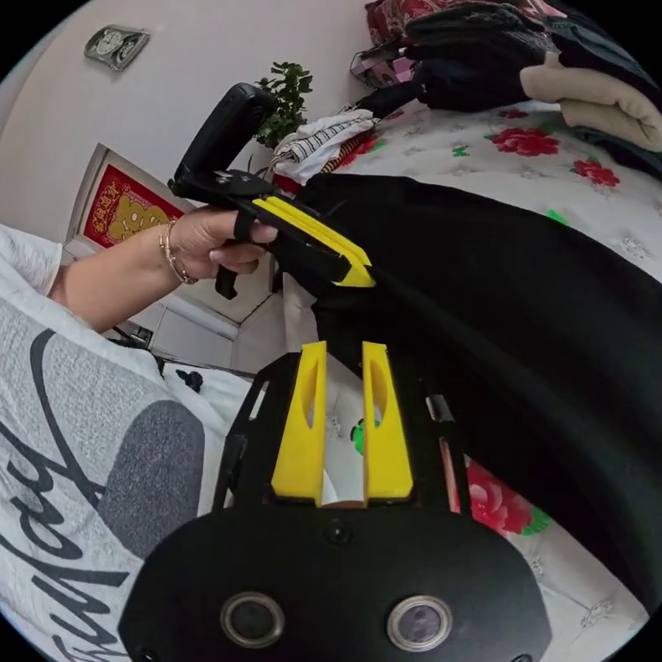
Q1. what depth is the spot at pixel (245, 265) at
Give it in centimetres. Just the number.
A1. 20.3

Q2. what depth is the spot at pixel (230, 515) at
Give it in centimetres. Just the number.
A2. 4.3

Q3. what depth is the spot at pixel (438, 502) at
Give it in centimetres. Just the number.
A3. 5.0

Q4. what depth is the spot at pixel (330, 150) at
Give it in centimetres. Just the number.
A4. 67.2

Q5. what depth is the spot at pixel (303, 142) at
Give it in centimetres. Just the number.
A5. 63.2

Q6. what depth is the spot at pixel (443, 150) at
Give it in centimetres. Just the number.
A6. 41.5

